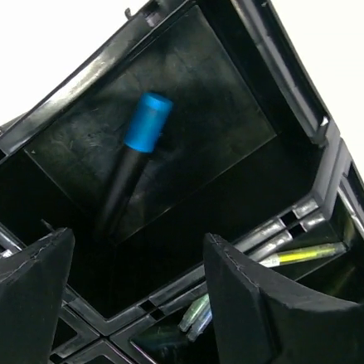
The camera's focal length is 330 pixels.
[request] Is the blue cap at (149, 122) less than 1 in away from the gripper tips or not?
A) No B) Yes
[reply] A
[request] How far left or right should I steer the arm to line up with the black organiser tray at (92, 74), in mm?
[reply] left: 17 mm
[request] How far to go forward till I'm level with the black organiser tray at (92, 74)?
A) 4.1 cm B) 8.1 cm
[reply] A
